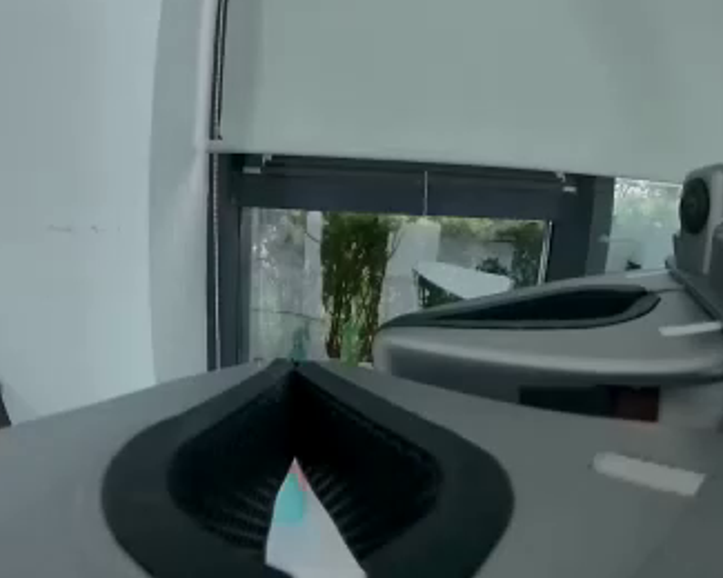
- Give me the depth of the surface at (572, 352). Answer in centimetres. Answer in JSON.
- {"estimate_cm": 8.3}
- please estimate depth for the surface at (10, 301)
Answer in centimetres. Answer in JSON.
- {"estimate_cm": 32.0}
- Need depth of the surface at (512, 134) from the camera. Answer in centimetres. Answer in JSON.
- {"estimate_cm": 51.9}
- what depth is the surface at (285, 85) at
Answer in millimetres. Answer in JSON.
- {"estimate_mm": 440}
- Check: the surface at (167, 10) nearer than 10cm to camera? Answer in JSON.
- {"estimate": false}
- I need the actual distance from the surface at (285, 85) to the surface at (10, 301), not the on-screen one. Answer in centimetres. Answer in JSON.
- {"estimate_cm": 52.9}
